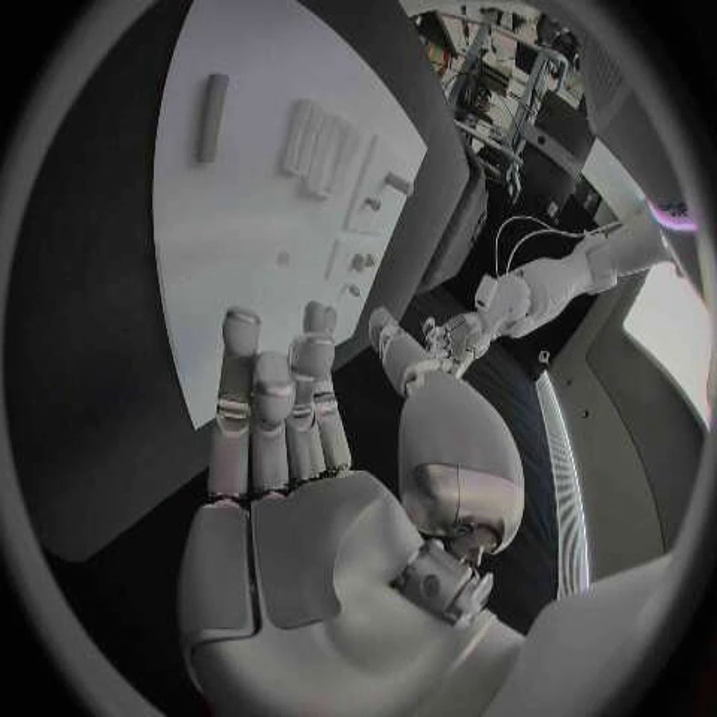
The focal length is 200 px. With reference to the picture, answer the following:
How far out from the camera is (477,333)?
13.34 inches

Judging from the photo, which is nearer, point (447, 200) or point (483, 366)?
point (447, 200)

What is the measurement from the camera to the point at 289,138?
134 mm

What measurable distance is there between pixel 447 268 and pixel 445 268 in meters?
0.072

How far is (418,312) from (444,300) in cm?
94.5

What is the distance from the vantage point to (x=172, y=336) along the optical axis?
147 millimetres

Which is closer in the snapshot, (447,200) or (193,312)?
(193,312)

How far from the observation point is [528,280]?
12.24 inches

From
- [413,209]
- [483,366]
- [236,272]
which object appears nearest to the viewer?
[236,272]

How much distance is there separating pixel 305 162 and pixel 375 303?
1.252 feet

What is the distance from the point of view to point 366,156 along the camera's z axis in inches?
8.13

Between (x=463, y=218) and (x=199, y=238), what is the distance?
1.114 m

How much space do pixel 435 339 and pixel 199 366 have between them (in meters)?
0.411

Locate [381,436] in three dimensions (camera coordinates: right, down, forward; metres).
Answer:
(0.128, 0.282, 0.876)

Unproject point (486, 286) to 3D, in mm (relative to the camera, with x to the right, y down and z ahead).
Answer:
(259, -113, 335)

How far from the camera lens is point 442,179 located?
0.416m

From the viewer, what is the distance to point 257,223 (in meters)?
0.165

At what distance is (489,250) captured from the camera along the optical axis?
260.3 centimetres

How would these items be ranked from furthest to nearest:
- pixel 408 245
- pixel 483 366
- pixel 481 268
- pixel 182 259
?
pixel 481 268 → pixel 483 366 → pixel 408 245 → pixel 182 259

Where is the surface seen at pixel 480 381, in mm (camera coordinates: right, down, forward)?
(1293, 190, 1818)

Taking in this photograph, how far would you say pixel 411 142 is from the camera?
248 mm

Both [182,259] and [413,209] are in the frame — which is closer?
[182,259]

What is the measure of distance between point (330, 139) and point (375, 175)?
0.100 m
